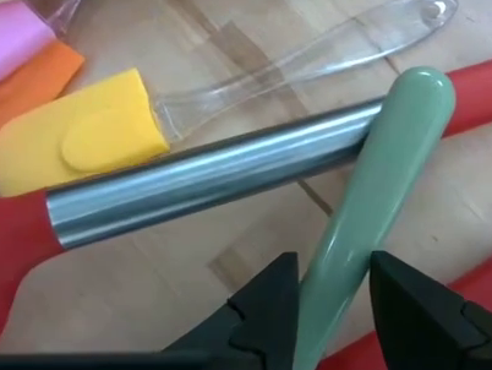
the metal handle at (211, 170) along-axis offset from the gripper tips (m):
0.017
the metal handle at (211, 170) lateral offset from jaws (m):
0.039 left
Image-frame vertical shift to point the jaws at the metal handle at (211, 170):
up
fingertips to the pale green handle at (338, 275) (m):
0.002
